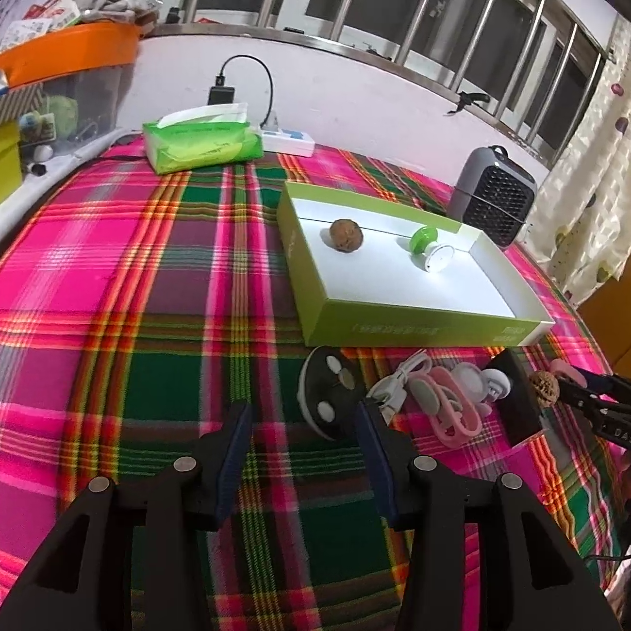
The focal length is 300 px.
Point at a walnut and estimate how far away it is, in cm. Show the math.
Pixel: (346, 234)
Edges: (328, 236), (363, 236)
Size in pixels = 363 − 328 = 35 px
Actual size ≈ 2.8 cm
Distance from the camera = focal length × actual size / size in pixels = 300 × 2.8 / 35 = 24.0 cm
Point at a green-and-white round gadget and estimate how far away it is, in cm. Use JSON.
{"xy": [431, 249], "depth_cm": 23.6}
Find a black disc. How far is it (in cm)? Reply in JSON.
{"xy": [326, 396], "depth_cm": 12.4}
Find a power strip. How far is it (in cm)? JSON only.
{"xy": [287, 141], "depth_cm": 38.1}
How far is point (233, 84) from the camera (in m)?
0.403
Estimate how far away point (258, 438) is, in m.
0.125
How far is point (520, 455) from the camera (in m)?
0.148
